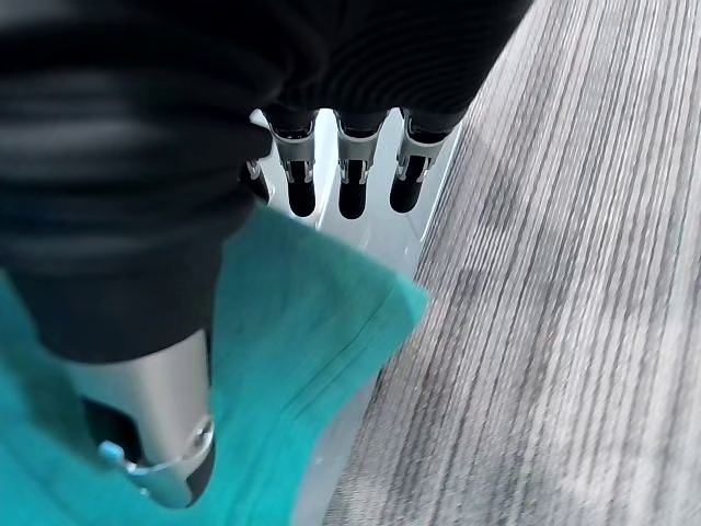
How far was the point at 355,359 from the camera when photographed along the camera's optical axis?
0.172 metres

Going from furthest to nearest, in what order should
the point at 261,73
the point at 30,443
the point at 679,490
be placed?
the point at 679,490
the point at 30,443
the point at 261,73

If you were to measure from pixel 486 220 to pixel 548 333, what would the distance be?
11.1 cm

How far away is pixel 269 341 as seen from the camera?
6.54 inches

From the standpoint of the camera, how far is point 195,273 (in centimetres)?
6.3

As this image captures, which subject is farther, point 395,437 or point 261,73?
point 395,437

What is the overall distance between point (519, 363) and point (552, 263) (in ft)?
0.280

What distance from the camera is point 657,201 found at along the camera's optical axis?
25.9 cm

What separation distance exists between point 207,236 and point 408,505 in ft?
0.927

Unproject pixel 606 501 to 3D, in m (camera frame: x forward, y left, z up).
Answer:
(0.215, -0.173, -0.140)

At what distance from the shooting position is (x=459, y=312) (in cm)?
29.6

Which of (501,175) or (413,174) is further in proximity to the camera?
(501,175)

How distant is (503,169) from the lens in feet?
1.062

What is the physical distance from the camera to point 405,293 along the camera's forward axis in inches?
6.57

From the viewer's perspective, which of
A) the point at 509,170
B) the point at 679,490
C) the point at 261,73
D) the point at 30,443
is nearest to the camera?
the point at 261,73

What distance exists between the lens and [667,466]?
20.8 centimetres

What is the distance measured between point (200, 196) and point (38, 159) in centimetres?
2.0

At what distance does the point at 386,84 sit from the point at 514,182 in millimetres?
292

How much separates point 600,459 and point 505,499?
0.067m

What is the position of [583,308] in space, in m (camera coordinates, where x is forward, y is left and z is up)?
(0.257, -0.187, -0.021)

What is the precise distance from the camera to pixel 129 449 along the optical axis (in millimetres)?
72

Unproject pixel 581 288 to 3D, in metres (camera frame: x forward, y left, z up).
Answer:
(0.262, -0.189, -0.006)
